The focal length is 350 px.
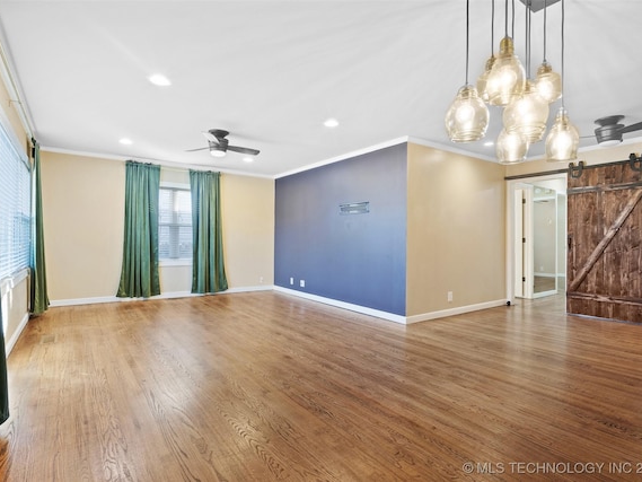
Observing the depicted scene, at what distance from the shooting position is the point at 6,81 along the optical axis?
300cm

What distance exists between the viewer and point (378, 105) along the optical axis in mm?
3768

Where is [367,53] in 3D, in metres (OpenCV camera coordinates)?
(0.35, -1.44, 2.72)

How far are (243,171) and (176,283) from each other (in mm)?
2666

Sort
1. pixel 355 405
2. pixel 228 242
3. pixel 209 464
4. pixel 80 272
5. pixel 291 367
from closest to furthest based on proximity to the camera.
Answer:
pixel 209 464 → pixel 355 405 → pixel 291 367 → pixel 80 272 → pixel 228 242

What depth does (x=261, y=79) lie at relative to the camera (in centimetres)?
315

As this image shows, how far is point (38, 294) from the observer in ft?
16.0

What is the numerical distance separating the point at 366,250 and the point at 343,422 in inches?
137

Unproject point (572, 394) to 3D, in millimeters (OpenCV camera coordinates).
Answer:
(1880, 1150, 2716)

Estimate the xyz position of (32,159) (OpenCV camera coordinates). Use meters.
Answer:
(-4.06, -1.14, 4.80)

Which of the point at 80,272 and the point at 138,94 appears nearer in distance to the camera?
the point at 138,94

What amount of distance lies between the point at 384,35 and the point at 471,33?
59cm

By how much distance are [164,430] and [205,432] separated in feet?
0.85

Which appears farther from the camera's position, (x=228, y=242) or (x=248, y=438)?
(x=228, y=242)

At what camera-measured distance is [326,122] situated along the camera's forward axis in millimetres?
4295

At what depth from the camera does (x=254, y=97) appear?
3.54 meters

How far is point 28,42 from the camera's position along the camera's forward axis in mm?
2516

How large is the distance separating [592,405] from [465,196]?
3676 mm

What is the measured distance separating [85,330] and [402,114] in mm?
4654

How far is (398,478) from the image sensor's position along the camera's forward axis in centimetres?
174

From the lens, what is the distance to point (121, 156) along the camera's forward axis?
20.1 feet

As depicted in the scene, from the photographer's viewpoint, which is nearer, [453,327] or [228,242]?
[453,327]

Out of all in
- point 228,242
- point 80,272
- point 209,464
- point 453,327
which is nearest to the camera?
point 209,464
